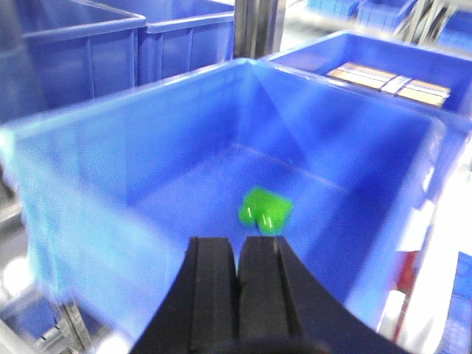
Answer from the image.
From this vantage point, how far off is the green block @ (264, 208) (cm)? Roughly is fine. The camera is 50 cm from the green block @ (264, 208).
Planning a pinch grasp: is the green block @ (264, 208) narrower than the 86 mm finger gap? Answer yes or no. Yes.
